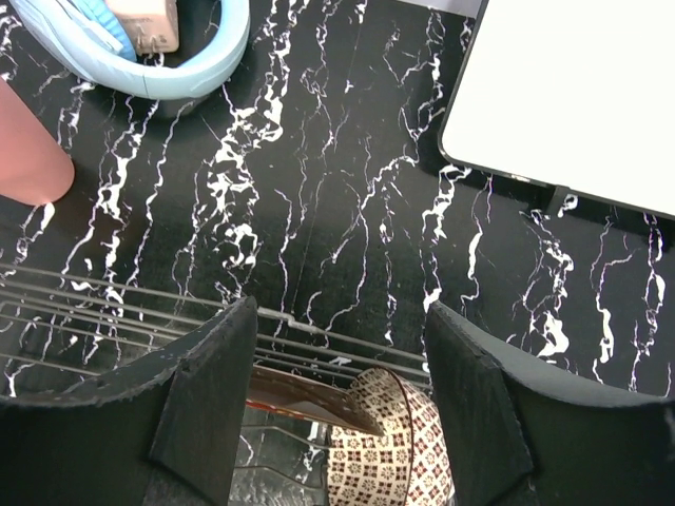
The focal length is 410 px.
Operator: The point at <255, 423> is how far from the camera?
Robot: 355 millimetres
Operator: From where this photo was taken, how far away is the beige bowl near <390, 447>?
Robot: 286 millimetres
Operator: Guess how far the point at <465, 464> is from the lens.
Robot: 101 millimetres
Operator: Not the pixel distance, the real one: how far is the point at <255, 423> from the point at <148, 304>?
Robot: 143 millimetres
Operator: The point at <148, 304>: less than 600 millimetres from camera?
Robot: yep
Operator: Which of the point at <301, 429> and the point at <655, 222> is the camera farther from?
Robot: the point at <655, 222>
Operator: Depth reading at the point at <393, 235>?
Robot: 408 millimetres
